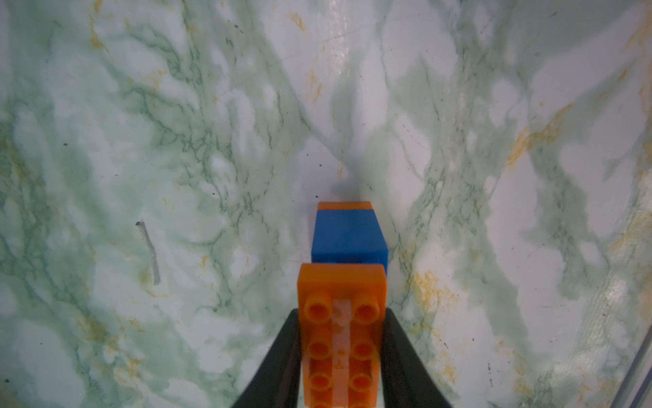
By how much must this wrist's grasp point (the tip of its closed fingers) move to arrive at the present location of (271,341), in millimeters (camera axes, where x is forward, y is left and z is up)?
(68, 47, -50)

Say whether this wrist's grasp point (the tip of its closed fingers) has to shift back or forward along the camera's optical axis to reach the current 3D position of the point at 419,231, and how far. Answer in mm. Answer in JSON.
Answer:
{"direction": "forward", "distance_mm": 46}

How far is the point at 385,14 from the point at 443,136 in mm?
63

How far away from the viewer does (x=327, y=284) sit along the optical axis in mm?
77

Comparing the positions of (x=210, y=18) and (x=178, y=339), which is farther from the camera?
(x=178, y=339)

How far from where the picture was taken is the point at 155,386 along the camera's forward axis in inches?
6.79

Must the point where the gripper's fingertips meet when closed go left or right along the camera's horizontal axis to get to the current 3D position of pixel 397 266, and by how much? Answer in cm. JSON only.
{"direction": "right", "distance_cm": 3.9}

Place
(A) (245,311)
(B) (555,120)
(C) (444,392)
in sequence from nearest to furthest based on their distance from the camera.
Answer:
(B) (555,120) → (A) (245,311) → (C) (444,392)

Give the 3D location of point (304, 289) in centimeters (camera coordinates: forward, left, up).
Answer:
(7.7, 1.1, -3.1)

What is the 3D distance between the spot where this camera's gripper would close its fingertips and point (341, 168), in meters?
0.070

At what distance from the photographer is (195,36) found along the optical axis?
106 mm

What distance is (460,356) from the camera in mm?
177

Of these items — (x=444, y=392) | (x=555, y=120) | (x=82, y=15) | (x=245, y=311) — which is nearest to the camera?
(x=82, y=15)

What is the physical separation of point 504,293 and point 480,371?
0.072 metres

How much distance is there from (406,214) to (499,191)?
0.184ft

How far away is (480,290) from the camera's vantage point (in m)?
0.157

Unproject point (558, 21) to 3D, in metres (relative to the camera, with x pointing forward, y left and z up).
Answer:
(0.110, -0.107, 0.077)

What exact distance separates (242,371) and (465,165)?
20.6 centimetres

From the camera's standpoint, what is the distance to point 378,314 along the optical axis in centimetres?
7.7

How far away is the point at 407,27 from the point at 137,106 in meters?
0.137

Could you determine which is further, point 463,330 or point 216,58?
point 463,330

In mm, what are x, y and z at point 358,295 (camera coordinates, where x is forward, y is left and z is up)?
(77, -7, -33)

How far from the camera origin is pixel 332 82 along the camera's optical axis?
11.4 cm

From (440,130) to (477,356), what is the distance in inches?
6.67

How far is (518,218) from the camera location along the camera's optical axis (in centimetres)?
14.2

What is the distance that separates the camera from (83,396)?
0.565 feet

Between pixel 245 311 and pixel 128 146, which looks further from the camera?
pixel 245 311
